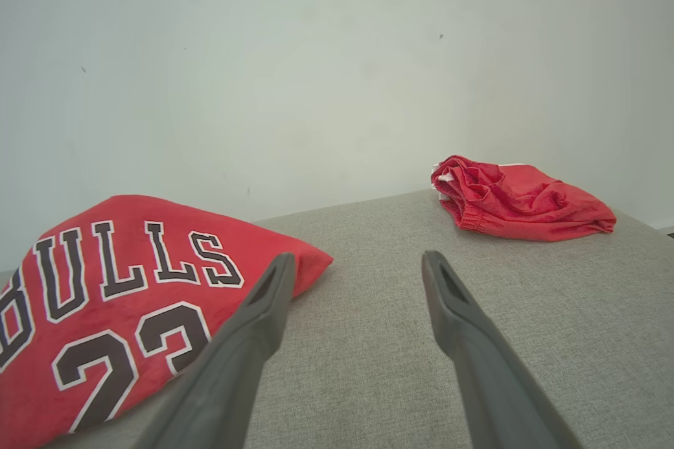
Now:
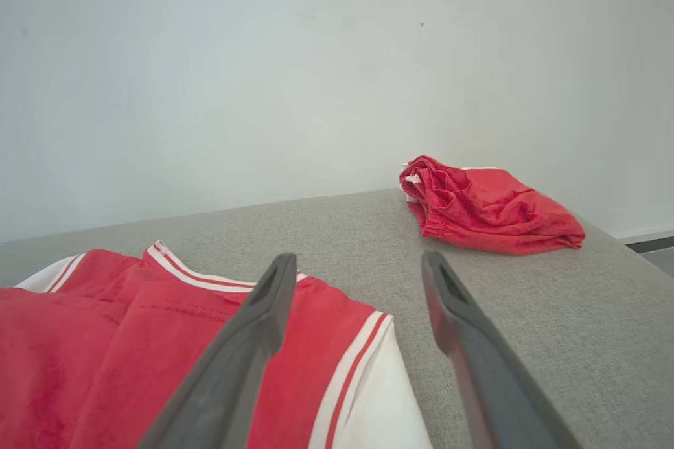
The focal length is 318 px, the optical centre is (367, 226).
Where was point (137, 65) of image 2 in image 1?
[184, 92]
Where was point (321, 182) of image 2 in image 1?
[352, 189]
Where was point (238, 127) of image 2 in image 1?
[275, 143]
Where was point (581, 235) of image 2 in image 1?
[612, 220]
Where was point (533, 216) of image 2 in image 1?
[564, 203]
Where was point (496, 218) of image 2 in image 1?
[529, 207]
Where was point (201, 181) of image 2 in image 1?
[242, 194]
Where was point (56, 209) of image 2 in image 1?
hidden
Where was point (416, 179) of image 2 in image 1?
[449, 177]
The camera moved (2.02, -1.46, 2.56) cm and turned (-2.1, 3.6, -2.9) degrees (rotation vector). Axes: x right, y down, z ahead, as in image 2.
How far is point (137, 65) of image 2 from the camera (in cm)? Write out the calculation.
Same point in image 1: (184, 92)
Lens distortion: too large to triangulate
Depth by eye ≈ 44.3 cm
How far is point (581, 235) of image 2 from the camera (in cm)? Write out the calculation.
Same point in image 1: (612, 220)
Lens distortion: small
Without the rotation = (612, 220) rotated by (2.1, -3.6, 2.9) degrees = (582, 220)
Parallax in y = 220 - 235 = -15 px
Pixels from centre = 220 - 226 = -6 px
Depth = (focal length × move down - pixels from centre × move ahead) / parallax = (318 × (-1.46) - (-6) × 2.56) / (-15) = (-464.28 - (-15.36)) / (-15) = -448.92 / (-15) = 29.9 cm
